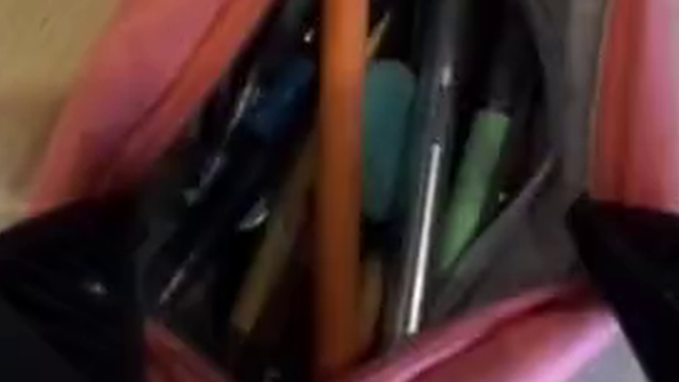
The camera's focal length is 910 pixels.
Figure out whether the spot at pixel (388, 16) or the spot at pixel (68, 163) is nearer the camera.
the spot at pixel (68, 163)
Give me the depth of the spot at pixel (300, 28).
22.3 cm
Tell me the distance from the camera to the spot at pixel (193, 315).
22.1 cm
